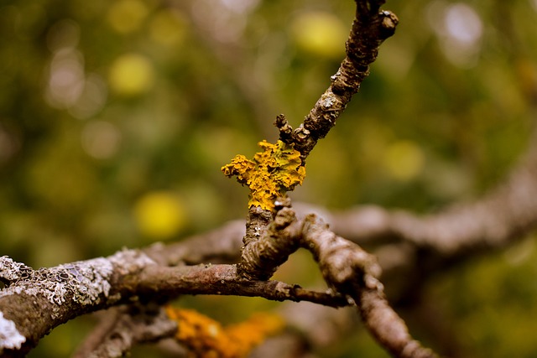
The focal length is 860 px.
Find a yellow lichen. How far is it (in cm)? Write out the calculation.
Position in the image: (268, 173)
Edge pixels: (226, 175), (301, 163)
Apparent span = sqrt((301 - 226)^2 + (175 - 163)^2) = 76 px
Actual span ≈ 3.2 cm
Depth = focal length * actual span / apparent span = 860 * 3.2 / 76 = 36.2 cm
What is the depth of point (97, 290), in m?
0.369
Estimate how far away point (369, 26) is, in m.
0.316
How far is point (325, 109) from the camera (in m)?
0.340
